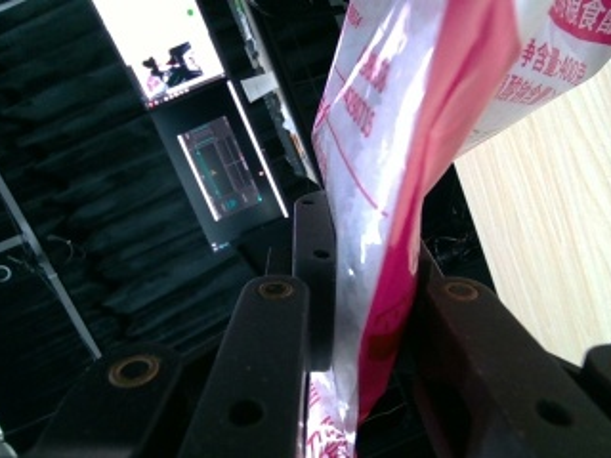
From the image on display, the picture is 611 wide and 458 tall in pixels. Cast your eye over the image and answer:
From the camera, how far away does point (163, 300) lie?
251.5 centimetres

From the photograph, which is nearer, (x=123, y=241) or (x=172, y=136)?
(x=172, y=136)

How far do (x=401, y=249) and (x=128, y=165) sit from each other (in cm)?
258.1

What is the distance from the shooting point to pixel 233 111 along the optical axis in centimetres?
191.6

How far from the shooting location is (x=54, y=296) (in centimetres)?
245.6

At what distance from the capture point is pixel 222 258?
2470mm

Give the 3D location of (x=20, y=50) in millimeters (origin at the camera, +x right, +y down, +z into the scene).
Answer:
(-1569, -983, 2315)

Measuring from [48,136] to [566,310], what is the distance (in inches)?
105.67

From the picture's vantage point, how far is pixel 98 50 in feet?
7.578

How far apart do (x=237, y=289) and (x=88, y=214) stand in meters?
0.966

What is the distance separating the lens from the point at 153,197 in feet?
7.973

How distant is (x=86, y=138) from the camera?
7.834 feet

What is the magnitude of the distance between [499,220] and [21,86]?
2724mm

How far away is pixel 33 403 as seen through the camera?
8.358ft

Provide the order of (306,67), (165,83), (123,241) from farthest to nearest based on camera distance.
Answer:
(123,241)
(306,67)
(165,83)

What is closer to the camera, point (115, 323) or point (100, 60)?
point (100, 60)

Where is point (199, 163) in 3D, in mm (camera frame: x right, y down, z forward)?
(-498, -310, 1972)

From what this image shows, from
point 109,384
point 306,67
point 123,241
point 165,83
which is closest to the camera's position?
point 109,384

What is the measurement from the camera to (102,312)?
2.517 metres

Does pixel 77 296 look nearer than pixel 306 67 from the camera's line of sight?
No

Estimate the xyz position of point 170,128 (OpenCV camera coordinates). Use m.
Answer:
(-0.626, -0.467, 1.950)

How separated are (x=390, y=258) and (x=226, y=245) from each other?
1998mm

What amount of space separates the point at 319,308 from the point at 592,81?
28.3 centimetres
